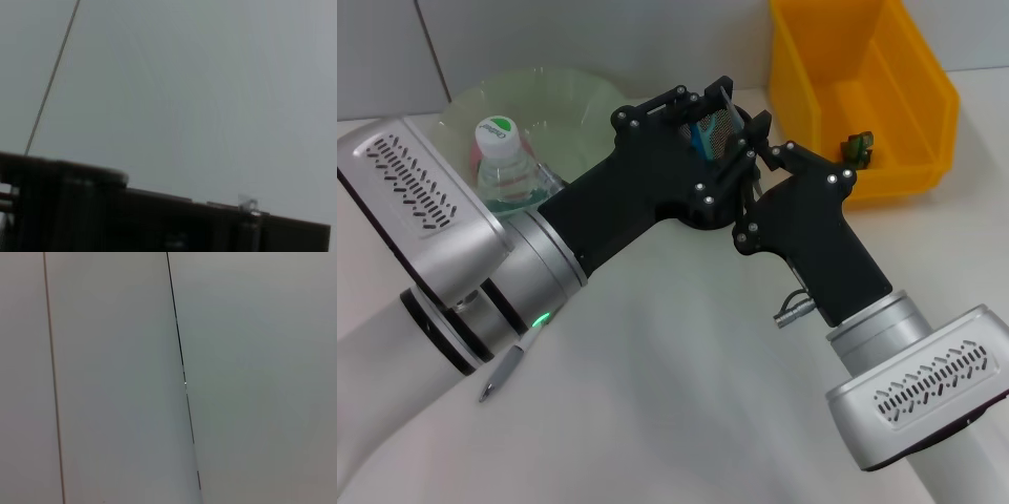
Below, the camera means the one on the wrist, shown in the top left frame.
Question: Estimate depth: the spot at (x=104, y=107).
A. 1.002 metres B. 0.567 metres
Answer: B. 0.567 metres

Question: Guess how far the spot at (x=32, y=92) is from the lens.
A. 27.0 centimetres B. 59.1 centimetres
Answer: B. 59.1 centimetres

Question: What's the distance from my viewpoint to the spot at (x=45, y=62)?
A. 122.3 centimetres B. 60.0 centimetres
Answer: B. 60.0 centimetres

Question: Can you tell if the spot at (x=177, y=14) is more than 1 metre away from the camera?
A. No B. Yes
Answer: A. No

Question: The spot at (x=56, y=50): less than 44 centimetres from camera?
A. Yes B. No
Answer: B. No

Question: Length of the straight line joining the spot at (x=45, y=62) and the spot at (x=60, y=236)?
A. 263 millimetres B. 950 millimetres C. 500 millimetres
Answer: C. 500 millimetres

